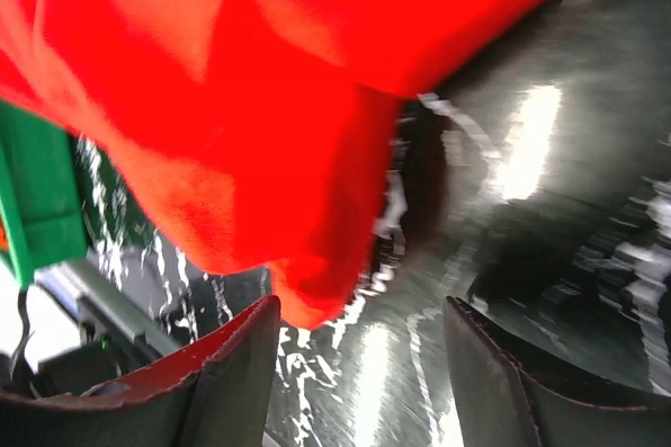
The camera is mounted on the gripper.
the red cloth seen at x=241, y=96 left/right from fingers ... 0.034 m left
the red cloth seen at x=241, y=96 offset from fingertips along pointing direction ... 0.035 m
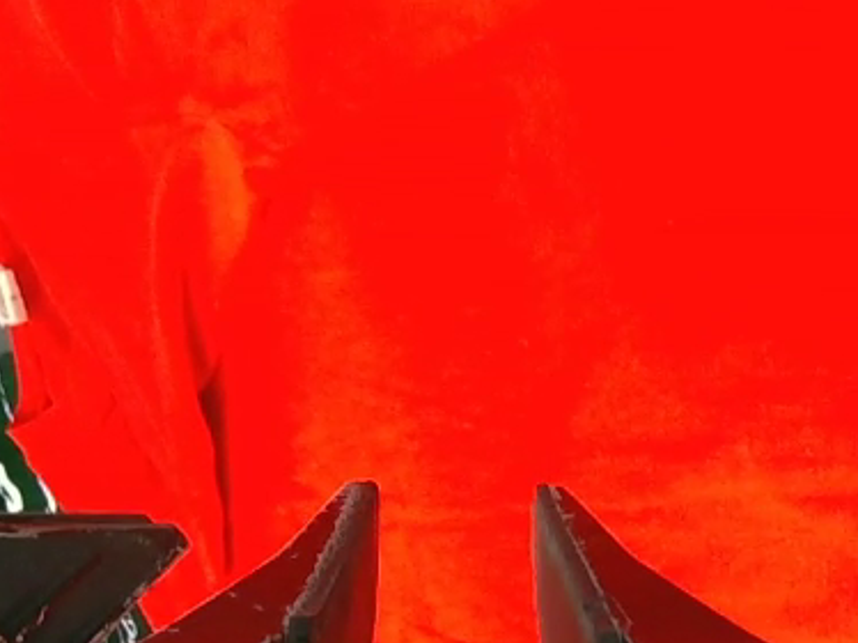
the red cloth seen at x=707, y=180 left/right from fingers ... 0.059 m right
the red cloth seen at x=707, y=180 offset from fingertips along pointing direction ... 0.091 m
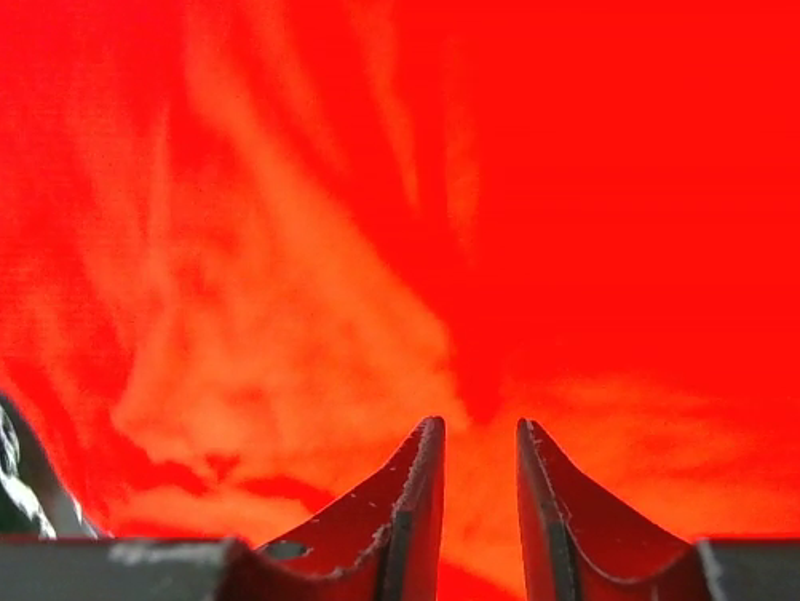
the red cloth seen at x=296, y=210 left/right from fingers ... 0.062 m left
the red cloth seen at x=296, y=210 offset from fingertips along pointing direction ... 0.091 m
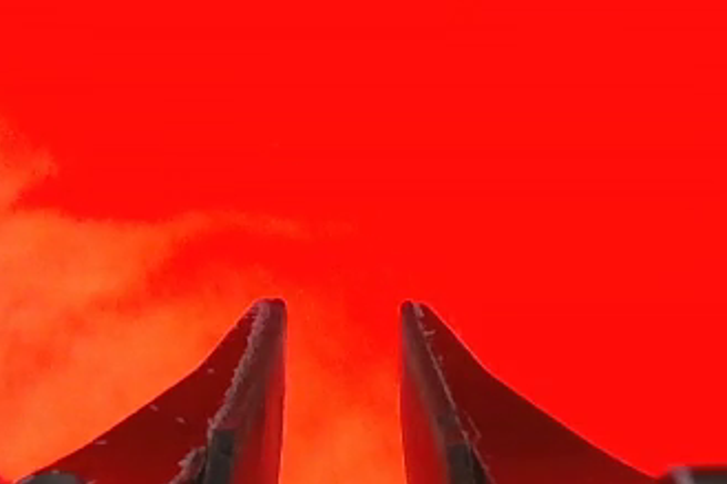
the red cloth seen at x=577, y=12 left/right from fingers ... 0.042 m right
the red cloth seen at x=577, y=12 offset from fingertips along pointing direction ... 0.044 m
